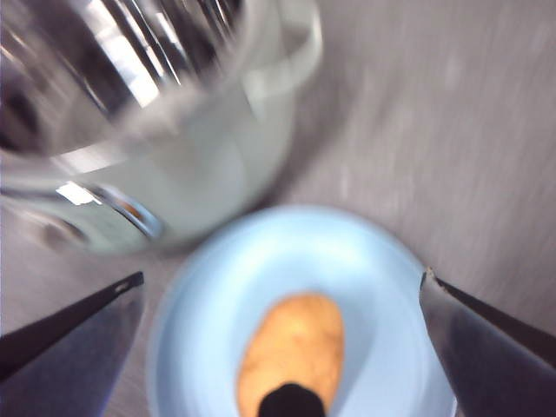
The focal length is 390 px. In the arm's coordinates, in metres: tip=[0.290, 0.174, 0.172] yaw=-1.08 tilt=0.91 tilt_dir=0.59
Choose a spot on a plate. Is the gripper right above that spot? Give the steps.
Plate: pixel (274, 254)
Spot straight below the gripper: (305, 347)
Gap right in the image: about -0.027 m
Gap up in the image: about 0.081 m
Image right, in the arm's axes = (cos(yaw), sin(yaw)) = (cos(-1.08), sin(-1.08)) = (0.471, -0.882)
Image up, in the arm's axes = (-sin(yaw), cos(yaw)) = (0.882, 0.471)
Move = gap right * image right + gap up * image up = -0.027 * (0.471, -0.882) + 0.081 * (0.882, 0.471) = (0.059, 0.062) m
New position = tip + move = (0.290, 0.174) + (0.059, 0.062) = (0.349, 0.236) m
Distance to move = sqrt(0.059^2 + 0.062^2) = 0.086 m
Lined up (within 0.02 m)? 0.086 >= 0.02, so no
